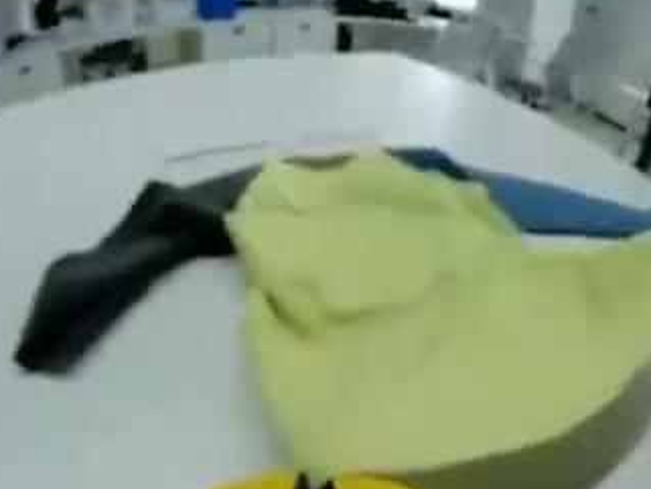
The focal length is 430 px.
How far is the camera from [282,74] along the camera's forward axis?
0.883 metres

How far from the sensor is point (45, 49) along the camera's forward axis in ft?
5.737

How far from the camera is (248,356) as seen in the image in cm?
24.8

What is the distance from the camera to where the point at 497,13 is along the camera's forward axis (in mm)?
3880

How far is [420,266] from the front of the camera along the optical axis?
0.296 m

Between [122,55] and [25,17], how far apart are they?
49.16 inches

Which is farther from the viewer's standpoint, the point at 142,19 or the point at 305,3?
the point at 305,3

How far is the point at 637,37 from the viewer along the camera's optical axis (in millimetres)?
3263

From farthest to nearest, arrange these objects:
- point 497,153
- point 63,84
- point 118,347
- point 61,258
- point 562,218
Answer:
point 63,84 > point 497,153 > point 562,218 > point 61,258 > point 118,347

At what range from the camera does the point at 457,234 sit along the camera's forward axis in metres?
0.338

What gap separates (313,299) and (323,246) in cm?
7.0

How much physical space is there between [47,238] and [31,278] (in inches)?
2.40

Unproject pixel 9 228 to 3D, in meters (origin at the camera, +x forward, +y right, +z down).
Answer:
(0.357, -0.323, -0.026)

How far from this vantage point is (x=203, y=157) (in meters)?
0.490

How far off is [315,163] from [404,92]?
0.437 meters

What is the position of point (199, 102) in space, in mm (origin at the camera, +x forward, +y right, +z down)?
(690, -211, -247)

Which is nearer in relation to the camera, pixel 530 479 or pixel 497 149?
pixel 530 479

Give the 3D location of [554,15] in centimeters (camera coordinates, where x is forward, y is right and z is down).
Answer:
(344.7, 228.5, -235.9)

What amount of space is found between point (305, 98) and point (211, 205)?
42.9 cm

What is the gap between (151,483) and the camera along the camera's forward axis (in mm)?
174

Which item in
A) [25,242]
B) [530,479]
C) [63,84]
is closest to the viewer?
[530,479]

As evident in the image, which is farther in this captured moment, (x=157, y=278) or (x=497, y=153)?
(x=497, y=153)

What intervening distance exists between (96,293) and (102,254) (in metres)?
0.052
